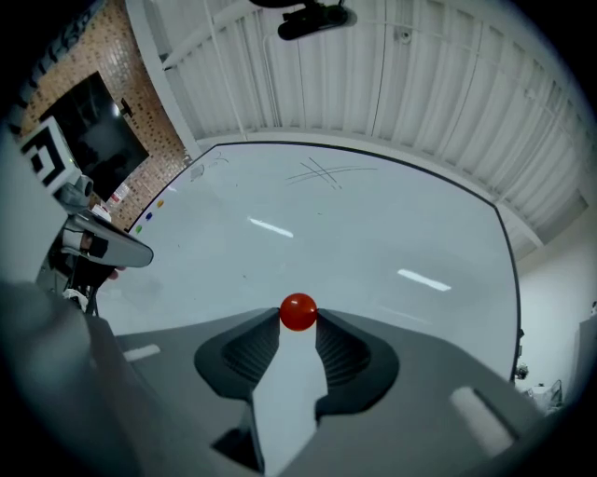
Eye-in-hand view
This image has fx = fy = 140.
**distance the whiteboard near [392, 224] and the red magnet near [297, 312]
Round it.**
Somewhere around 31 cm.

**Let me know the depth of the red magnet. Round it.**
Roughly 8 cm.

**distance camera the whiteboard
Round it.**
29 cm, roughly.

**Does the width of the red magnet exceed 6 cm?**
nope

